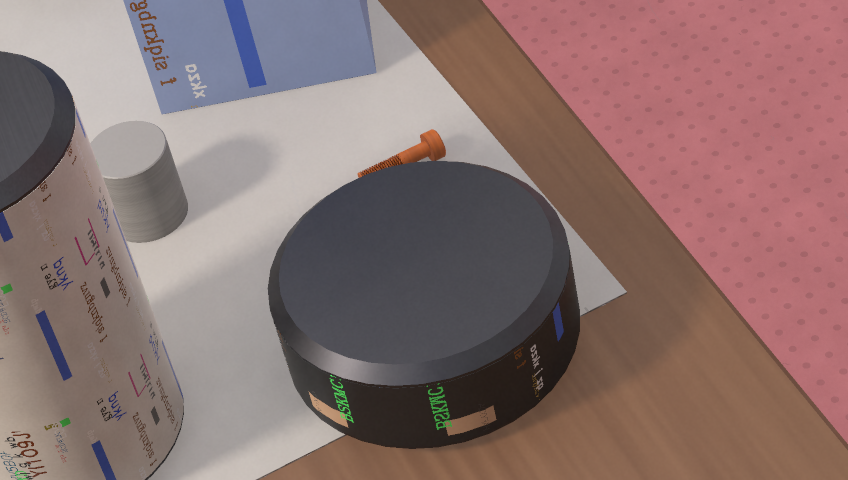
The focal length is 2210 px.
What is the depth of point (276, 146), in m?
0.706
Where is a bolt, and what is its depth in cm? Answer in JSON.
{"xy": [414, 153], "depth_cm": 68.4}
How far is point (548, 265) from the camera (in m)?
0.602
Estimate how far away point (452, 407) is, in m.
0.594
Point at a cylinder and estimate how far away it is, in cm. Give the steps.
Position in the image: (141, 180)
Edges: (121, 123), (164, 236)
Size in pixels = √((164 − 121)² + (236 − 123)²) = 121 px
Real size ≈ 3.7 cm
Depth = focal length × real size ÷ size in pixels = 2210 × 3.7 ÷ 121 = 67.6 cm
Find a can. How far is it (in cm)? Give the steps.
Position in the image: (426, 304)
Edges: (278, 334), (573, 275)
Size in pixels = √((573 − 278)² + (334 − 275)²) = 301 px
Real size ≈ 8.2 cm
Depth = focal length × real size ÷ size in pixels = 2210 × 8.2 ÷ 301 = 60.2 cm
